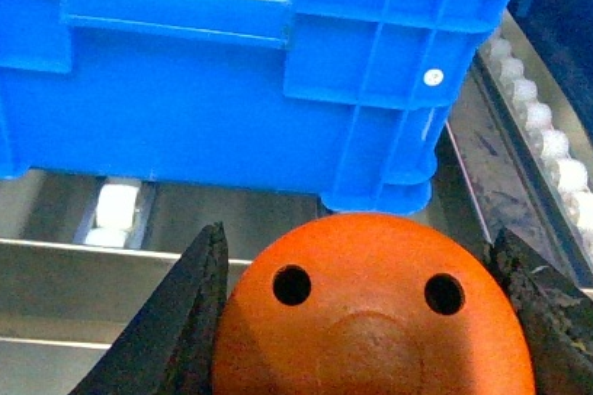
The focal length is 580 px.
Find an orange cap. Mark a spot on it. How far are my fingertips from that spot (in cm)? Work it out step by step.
Where the fingertips would meet: pixel (322, 249), depth ≈ 10.1 cm
Orange cap: pixel (368, 337), depth ≈ 7.4 cm
Ahead = object depth - fingertip depth = 7.4 - 10.1 = -2.7 cm
Right of the fingertips ≈ 0.3 cm
Down from the fingertips ≈ 0.5 cm
Straight-line distance = sqrt(ahead^2 + right^2 + down^2) = sqrt((-2.7)^2 + 0.3^2 + 0.5^2) = 2.8 cm
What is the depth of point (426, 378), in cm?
7.2
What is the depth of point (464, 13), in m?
0.28
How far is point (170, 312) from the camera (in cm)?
7.6
